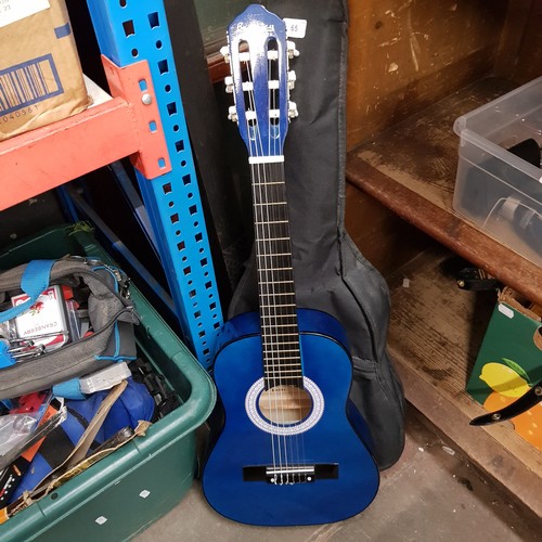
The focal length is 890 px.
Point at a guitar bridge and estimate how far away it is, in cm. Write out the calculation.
Position in the image: (291, 473)
Edges: (243, 475), (337, 472)
Size in the image = √((337 − 243)² + (475 − 472)²) = 94 px
Physical size ≈ 15.7 cm
Depth = focal length × physical size ÷ size in the image = 890 × 15.7 ÷ 94 = 148.6 cm
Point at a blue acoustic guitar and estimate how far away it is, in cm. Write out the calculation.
Position in the image: (280, 343)
Edges: (254, 9), (293, 520)
Size in the image = √((293 − 254)² + (520 − 9)²) = 512 px
Physical size ≈ 81.9 cm
Depth = focal length × physical size ÷ size in the image = 890 × 81.9 ÷ 512 = 142.4 cm
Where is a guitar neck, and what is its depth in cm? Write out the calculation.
Position in the image: (274, 278)
Edges: (266, 163), (283, 384)
Size in the image = √((283 − 266)² + (384 − 163)²) = 222 px
Physical size ≈ 33.4 cm
Depth = focal length × physical size ÷ size in the image = 890 × 33.4 ÷ 222 = 133.9 cm
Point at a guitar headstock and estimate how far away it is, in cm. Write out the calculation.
Position in the image: (260, 80)
Edges: (255, 4), (263, 159)
Size in the image = √((263 − 255)² + (159 − 4)²) = 155 px
Physical size ≈ 20.9 cm
Depth = focal length × physical size ÷ size in the image = 890 × 20.9 ÷ 155 = 120.0 cm
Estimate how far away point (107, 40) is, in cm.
109.2
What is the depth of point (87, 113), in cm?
109.8
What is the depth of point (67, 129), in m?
1.08
